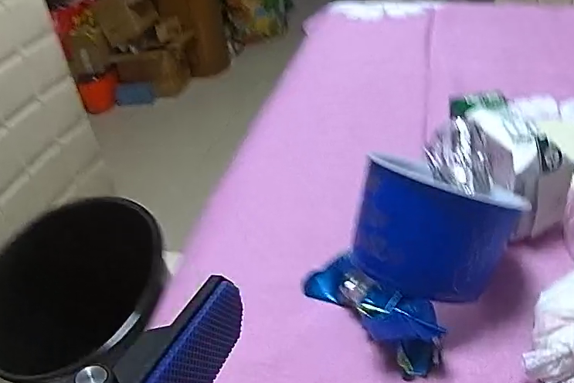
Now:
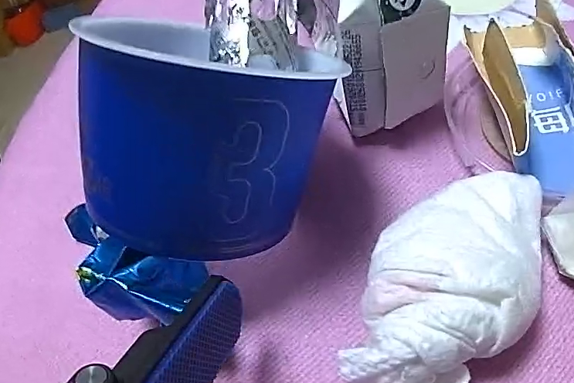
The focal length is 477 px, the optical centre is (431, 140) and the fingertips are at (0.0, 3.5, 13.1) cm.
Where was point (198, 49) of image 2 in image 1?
[436, 180]
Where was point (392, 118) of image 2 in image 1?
[535, 230]
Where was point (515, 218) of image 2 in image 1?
out of view
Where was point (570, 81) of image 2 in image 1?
out of view
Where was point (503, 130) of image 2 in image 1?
out of view
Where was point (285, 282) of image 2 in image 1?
[471, 327]
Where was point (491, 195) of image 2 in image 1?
out of view
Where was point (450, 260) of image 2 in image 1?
out of view
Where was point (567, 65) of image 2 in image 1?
out of view
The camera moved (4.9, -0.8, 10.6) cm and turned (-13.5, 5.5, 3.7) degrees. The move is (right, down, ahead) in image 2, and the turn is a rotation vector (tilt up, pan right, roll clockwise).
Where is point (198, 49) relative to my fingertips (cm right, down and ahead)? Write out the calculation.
In image 1: (436, 180)
Lens distortion: too large to triangulate
Depth by eye ≈ 14.3 cm
Right of the camera ≈ -7.8 cm
Down from the camera ≈ -3.0 cm
From the fingertips = (right, down, depth) - fingertips = (-7.8, -3.0, 14.3) - (0.0, 3.5, 13.1) = (-7.8, -6.5, 1.2) cm
If I closed now, would that point be between the fingertips? no
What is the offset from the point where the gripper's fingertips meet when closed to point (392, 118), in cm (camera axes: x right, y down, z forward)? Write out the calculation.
In image 1: (535, 230)
Lens distortion: small
With the camera's turn undone = (535, 230) rotated by (13.5, -5.5, -3.7) degrees = (488, 111)
Parallax in x = 488 - 392 = 96 px
Pixels from centre = 488 - 431 = 57 px
Depth = (focal length * move right - pixels from centre * move ahead) / parallax = (477 * 4.9 - 57 * 10.6) / 96 = (2337.3 - 604.2) / 96 = 1733.1 / 96 = 18.1 cm
Right of the camera = (x - centre x) * depth / focal length = (392 - 431) * 18.1 / 477 = -1.5 cm
Down from the camera = (y - centre y) * depth / focal length = (118 - 140) * 18.1 / 477 = -0.8 cm
From the fingertips = (right, down, depth) - fingertips = (-1.5, -0.8, 18.1) - (0.0, 3.5, 13.1) = (-1.5, -4.3, 5.0) cm
If I closed now, would that point be between the fingertips? no
